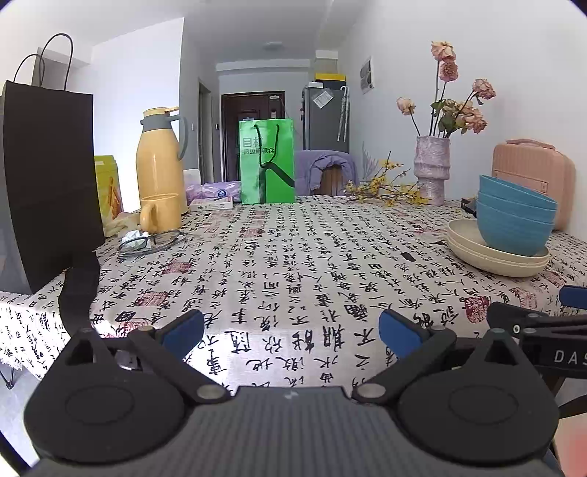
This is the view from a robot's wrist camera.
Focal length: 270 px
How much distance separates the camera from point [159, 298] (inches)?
11.2 in
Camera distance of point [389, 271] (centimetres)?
35.1 cm
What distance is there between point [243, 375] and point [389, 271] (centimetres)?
22.7 cm
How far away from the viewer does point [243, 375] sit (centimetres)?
23.7 cm
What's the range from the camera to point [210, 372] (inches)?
9.1 in
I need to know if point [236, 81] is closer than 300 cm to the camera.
no
